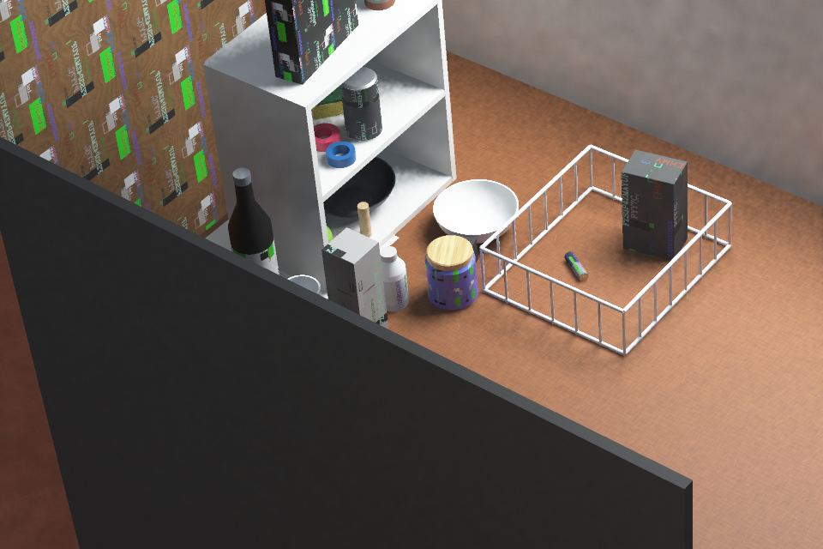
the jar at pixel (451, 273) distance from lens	14 ft
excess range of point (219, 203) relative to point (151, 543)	2 ft
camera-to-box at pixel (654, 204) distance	14 ft
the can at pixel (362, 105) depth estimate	14 ft
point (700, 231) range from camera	14 ft
